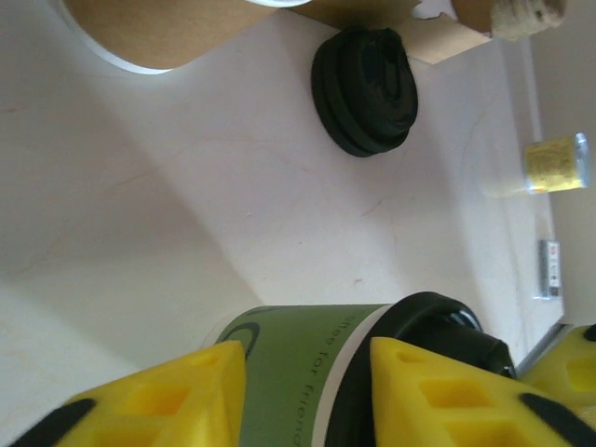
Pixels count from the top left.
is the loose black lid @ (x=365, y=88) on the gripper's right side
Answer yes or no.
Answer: yes
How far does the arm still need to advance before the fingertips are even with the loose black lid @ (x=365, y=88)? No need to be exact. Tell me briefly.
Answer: Around 7 inches to go.
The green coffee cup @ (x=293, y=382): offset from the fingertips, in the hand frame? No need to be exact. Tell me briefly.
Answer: Move 0 inches left, 1 inch down and 1 inch forward.
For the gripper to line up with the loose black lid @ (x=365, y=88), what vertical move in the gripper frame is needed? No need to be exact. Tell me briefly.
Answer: Approximately 2 inches up.
